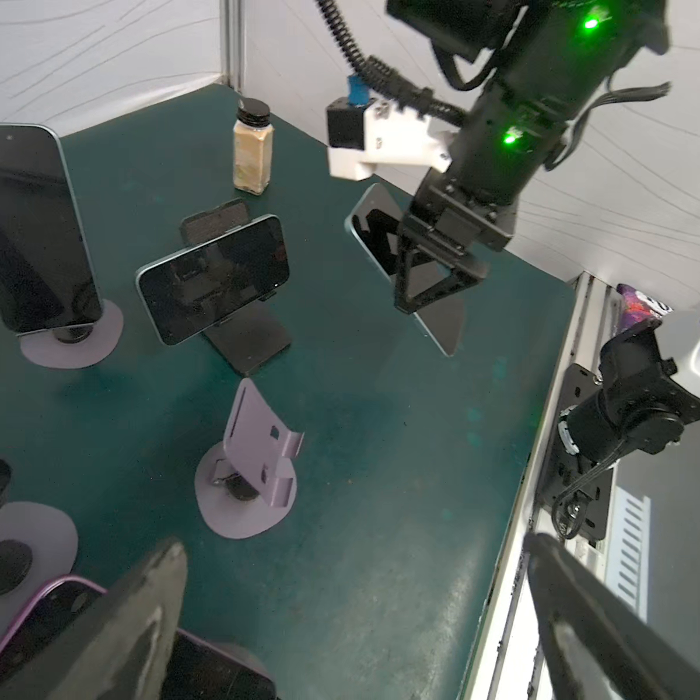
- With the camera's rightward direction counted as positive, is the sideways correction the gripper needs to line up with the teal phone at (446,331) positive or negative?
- positive
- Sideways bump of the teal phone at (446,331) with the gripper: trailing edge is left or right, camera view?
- left
